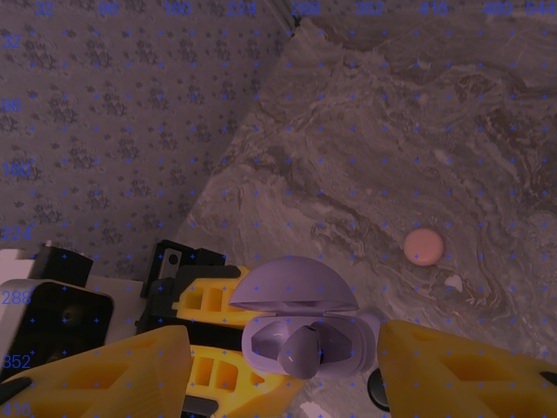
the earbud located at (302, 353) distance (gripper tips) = 2cm
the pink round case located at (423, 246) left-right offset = right by 19cm
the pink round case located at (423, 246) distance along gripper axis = 30cm
